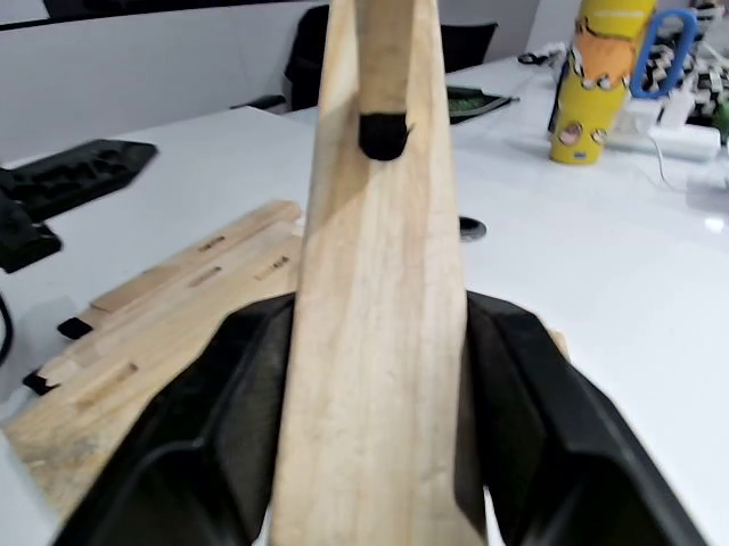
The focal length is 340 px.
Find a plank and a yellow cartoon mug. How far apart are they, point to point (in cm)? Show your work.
Plank: at (66, 437), depth ≈ 18.4 cm
Yellow cartoon mug: at (616, 29), depth ≈ 40.1 cm
Difference in the image plane ≈ 59.2 cm
Depth difference = 40.1 - 18.4 = 21.7 cm
Straight-line distance = √(difference in the image plane² + depth difference²) = √(59.2² + 21.7²) = 63.1 cm
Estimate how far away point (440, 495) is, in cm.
6.6
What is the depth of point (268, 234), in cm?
35.4
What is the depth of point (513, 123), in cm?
70.0
